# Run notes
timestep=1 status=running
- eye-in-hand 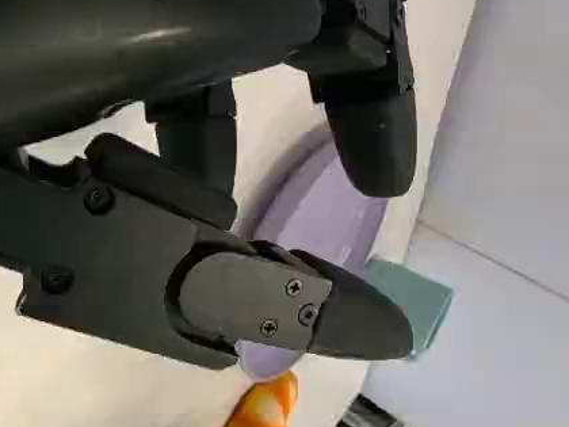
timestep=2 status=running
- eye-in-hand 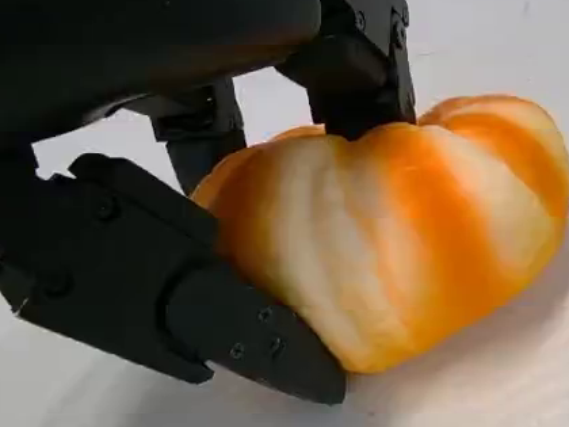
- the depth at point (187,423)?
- around 153 mm
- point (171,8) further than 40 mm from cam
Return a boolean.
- true
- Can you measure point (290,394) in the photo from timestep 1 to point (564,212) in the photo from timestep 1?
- around 366 mm
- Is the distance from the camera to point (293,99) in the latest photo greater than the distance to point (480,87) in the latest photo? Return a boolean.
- true
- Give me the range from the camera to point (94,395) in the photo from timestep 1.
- around 282 mm
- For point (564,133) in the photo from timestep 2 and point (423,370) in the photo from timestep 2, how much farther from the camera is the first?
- around 53 mm
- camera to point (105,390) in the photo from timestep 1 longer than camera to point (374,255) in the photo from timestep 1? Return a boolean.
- false
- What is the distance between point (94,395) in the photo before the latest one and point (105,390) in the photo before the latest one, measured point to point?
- around 8 mm
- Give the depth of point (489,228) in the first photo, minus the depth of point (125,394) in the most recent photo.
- 485 mm
